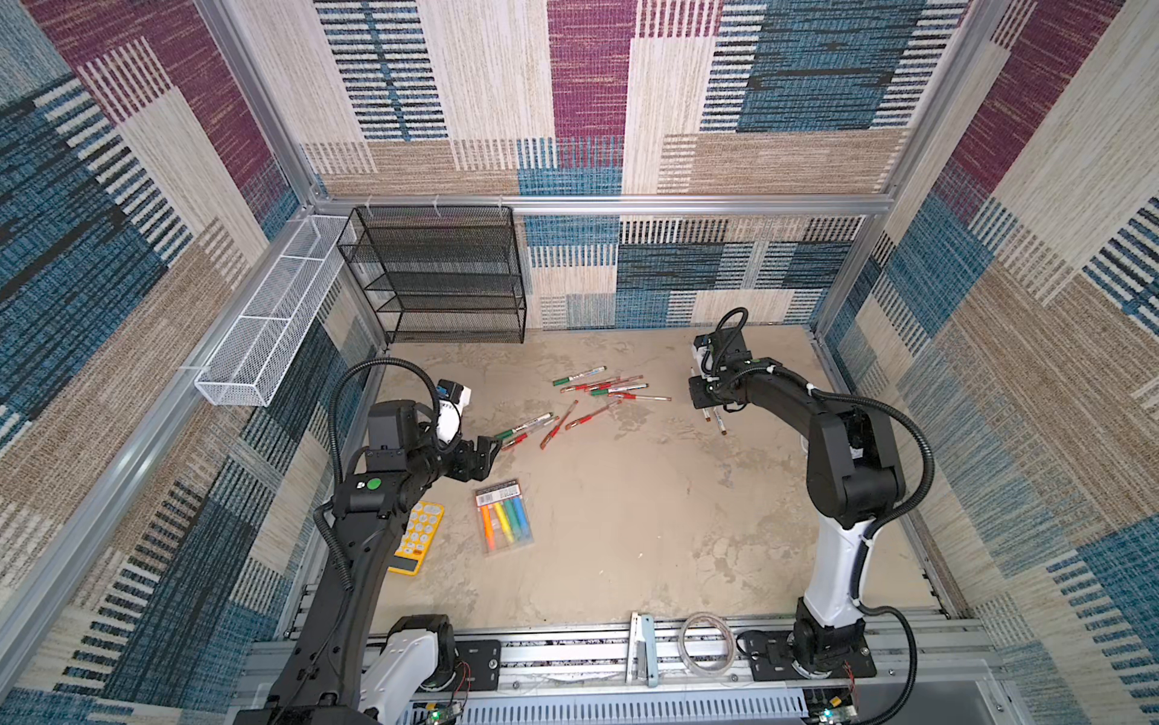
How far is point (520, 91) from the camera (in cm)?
79.9
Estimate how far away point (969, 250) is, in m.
0.775
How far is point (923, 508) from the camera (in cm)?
90.4
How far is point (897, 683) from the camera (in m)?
0.735
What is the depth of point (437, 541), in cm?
88.0
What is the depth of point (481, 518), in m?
0.902
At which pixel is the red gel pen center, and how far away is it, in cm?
(605, 408), 107.5 cm
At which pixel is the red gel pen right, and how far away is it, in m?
(623, 396), 1.081 m
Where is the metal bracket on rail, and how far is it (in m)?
(641, 661), 0.733 m
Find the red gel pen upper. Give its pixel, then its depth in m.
(564, 389), 1.100 m
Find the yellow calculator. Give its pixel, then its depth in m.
(422, 524), 0.892 m
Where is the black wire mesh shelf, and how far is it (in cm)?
(437, 273), 111.6 cm
